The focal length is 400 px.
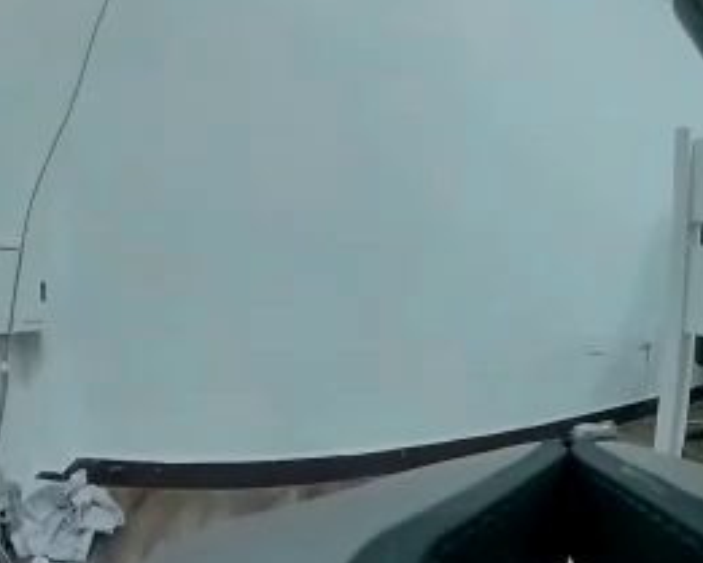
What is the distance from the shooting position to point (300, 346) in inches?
49.43

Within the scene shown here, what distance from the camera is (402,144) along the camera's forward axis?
1.235m

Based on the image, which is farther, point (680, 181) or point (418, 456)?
point (418, 456)

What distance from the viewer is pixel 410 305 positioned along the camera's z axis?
1.270 meters

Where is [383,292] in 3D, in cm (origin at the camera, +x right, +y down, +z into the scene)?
(9.3, 3.2, 126.0)

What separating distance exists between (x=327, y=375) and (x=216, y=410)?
1.080 feet

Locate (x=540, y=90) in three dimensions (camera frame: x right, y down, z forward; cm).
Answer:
(61.2, -69.1, 125.2)

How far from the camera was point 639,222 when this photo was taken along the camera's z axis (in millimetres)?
1311

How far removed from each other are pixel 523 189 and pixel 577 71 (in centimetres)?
55.1

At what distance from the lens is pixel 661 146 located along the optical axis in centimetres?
130.3

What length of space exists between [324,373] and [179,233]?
553 mm

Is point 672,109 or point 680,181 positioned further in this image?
point 672,109

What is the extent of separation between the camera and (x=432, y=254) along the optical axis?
126.2 centimetres

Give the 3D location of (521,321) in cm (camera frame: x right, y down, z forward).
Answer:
(55.0, 14.5, 129.7)

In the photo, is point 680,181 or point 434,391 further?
point 434,391

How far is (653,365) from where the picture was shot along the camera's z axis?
1.357 metres

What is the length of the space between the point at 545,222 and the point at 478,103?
1.545 feet

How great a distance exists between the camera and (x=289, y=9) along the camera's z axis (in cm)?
118.9

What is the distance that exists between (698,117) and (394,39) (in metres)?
1.441

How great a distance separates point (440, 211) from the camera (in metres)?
1.256

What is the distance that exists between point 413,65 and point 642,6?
45.79 inches
